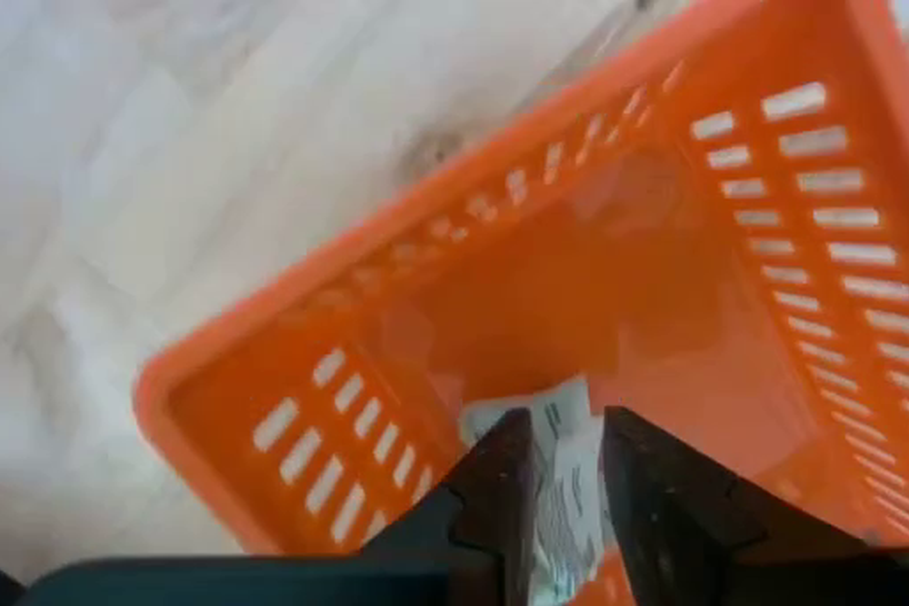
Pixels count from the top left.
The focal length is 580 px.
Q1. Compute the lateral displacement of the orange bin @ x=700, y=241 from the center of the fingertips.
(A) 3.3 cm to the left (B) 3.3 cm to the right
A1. B

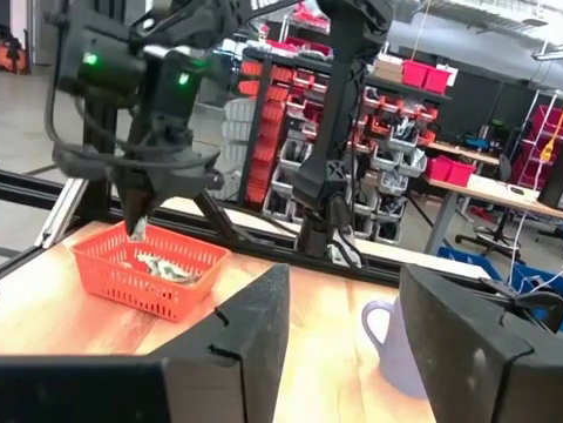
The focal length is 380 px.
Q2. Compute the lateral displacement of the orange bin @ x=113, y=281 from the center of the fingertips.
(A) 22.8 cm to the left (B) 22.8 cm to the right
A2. A

